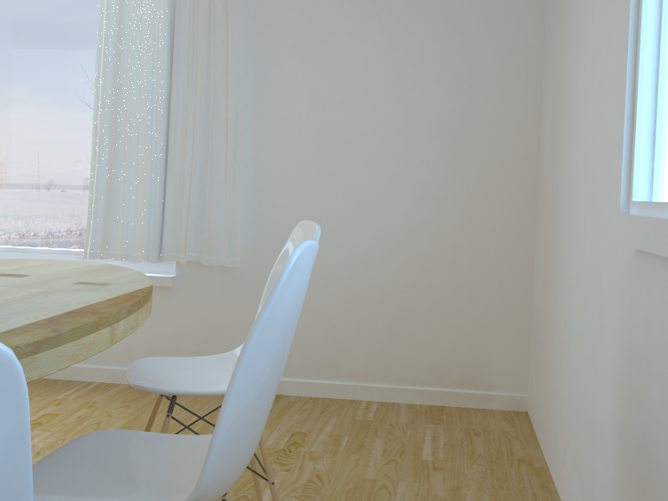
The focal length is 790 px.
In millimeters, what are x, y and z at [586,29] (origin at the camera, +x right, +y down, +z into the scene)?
(794, -693, 2422)

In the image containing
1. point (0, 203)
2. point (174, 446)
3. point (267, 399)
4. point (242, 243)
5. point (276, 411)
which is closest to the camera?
point (267, 399)

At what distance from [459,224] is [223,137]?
118 cm

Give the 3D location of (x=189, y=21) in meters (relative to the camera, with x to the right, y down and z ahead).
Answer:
(-0.68, -1.08, 3.67)

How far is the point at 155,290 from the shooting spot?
3860 millimetres

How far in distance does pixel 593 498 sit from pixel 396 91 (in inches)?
83.6

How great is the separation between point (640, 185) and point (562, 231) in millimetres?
1147

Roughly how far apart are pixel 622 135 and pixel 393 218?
204cm

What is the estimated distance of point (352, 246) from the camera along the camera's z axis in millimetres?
3708

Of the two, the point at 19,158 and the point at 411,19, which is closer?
the point at 411,19

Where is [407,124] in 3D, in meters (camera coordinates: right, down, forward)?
(0.34, -0.59, 3.63)

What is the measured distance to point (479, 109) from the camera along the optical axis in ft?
11.7

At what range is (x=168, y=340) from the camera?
3.87 meters

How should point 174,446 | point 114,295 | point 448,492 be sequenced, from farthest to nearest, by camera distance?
point 448,492, point 114,295, point 174,446

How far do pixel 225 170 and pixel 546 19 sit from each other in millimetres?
1629

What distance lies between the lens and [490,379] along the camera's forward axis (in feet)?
12.0

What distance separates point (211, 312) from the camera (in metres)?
3.83

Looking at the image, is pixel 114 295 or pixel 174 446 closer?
pixel 174 446

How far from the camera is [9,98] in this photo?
13.1ft

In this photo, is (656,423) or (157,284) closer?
(656,423)

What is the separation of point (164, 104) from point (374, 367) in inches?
62.5

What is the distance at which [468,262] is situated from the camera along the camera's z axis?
3637 mm

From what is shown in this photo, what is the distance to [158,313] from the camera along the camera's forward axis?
3868 mm
